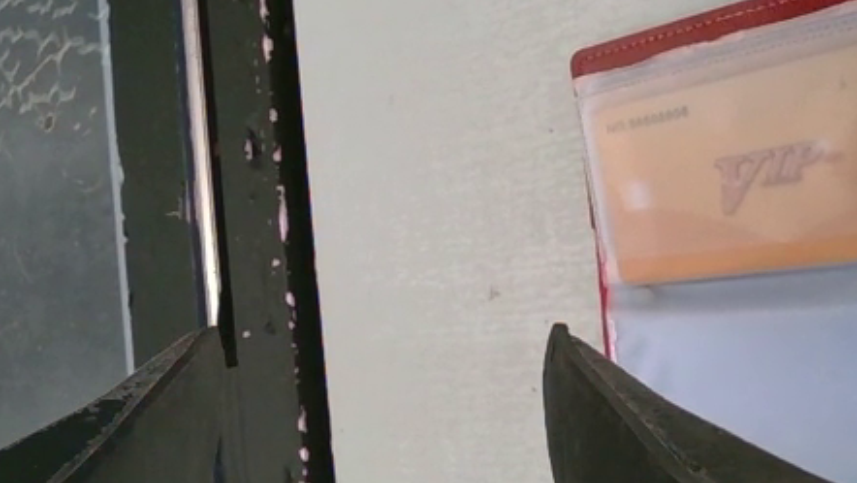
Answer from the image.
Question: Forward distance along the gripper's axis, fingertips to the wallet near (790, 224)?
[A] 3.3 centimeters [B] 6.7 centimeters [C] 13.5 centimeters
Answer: B

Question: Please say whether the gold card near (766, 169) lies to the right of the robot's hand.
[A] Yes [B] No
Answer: A

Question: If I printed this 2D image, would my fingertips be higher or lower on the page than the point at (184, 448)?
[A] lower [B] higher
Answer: B

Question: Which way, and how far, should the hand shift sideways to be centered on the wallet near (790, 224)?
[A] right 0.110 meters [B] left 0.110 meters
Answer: A

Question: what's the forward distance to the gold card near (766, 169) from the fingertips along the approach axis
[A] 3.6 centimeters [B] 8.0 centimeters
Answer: B

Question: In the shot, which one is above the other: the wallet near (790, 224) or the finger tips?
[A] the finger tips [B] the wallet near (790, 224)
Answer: B

